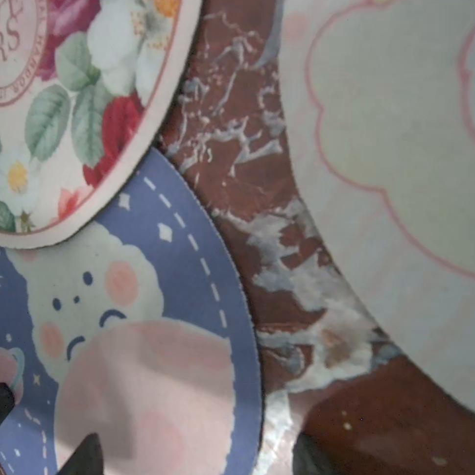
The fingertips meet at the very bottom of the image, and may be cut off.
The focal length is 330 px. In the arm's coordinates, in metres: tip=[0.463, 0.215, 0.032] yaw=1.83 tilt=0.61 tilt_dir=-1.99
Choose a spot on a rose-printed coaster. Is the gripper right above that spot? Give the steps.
Rose-printed coaster: at (45, 60)
Spot straight below the gripper: (218, 424)
Error right in the picture ≈ -0.069 m
Error up in the picture ≈ 0.118 m
Picture right, in the arm's axes = (cos(yaw), sin(yaw)) = (cos(1.83), sin(1.83)) = (-0.256, 0.967)
Picture up, in the arm's axes = (-sin(yaw), cos(yaw)) = (-0.967, -0.256)
Move = error right × picture right + error up × picture up = -0.069 × (-0.256, 0.967) + 0.118 × (-0.967, -0.256) = (-0.096, -0.097) m
New position = tip + move = (0.463, 0.215) + (-0.096, -0.097) = (0.367, 0.118) m
Distance to move = √((-0.096)² + (-0.097)²) = 0.136 m
Lined up (within 0.02 m)? 0.136 ≥ 0.02, so no
